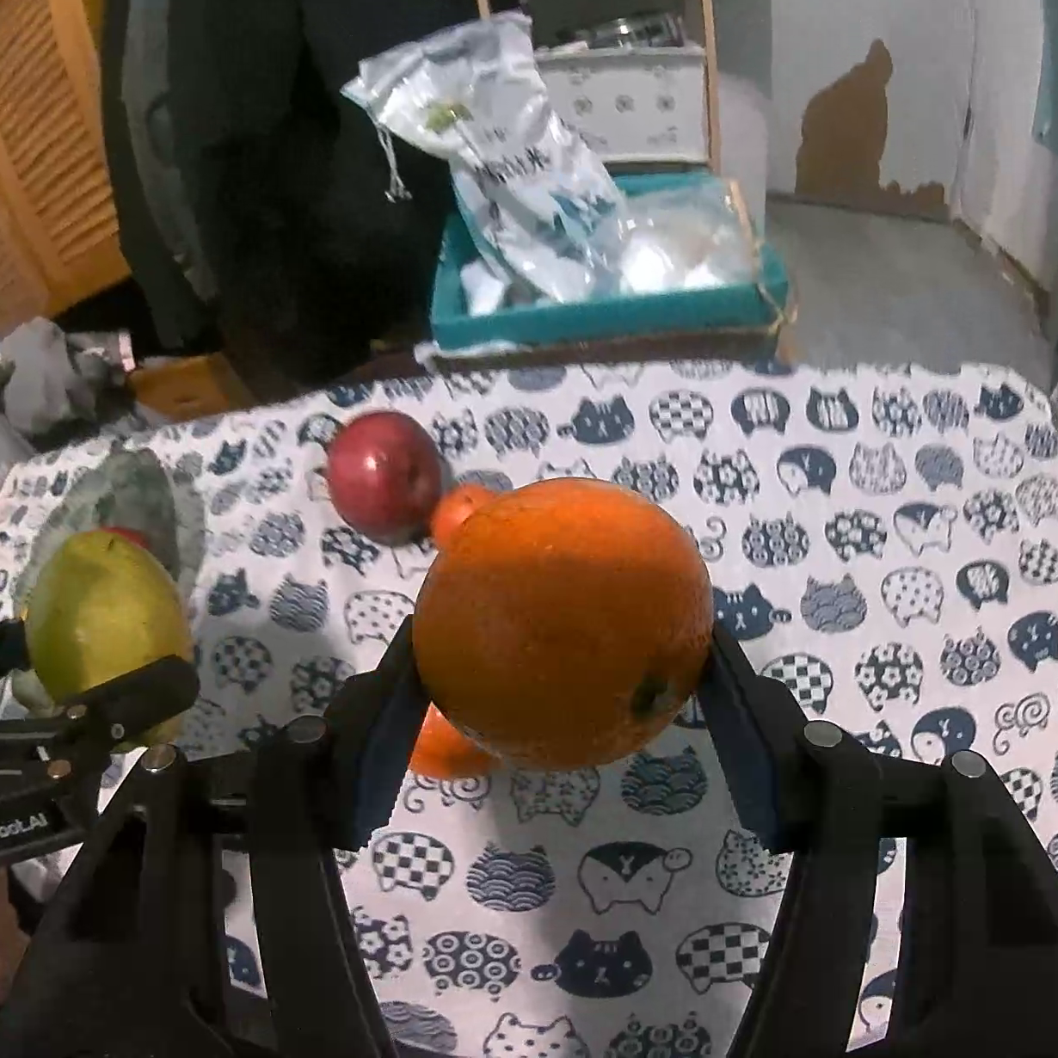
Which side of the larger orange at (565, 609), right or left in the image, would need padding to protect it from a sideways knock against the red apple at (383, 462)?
left

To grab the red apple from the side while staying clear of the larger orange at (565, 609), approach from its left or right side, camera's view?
left

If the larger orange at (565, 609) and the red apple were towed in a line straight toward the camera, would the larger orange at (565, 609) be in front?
yes

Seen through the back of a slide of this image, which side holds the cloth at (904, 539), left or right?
left

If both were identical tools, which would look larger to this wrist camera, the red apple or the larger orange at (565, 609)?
the larger orange

